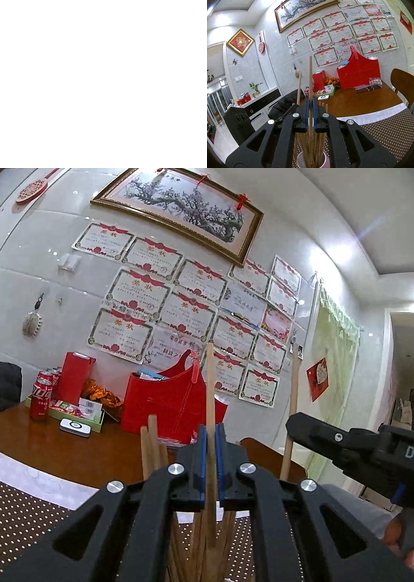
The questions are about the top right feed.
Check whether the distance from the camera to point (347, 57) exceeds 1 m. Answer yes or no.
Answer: No.
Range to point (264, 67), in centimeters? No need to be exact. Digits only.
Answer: 135
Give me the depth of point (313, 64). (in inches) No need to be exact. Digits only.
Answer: 38
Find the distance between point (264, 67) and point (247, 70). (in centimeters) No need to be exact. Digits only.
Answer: 35
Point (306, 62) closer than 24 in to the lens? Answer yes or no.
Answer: No.
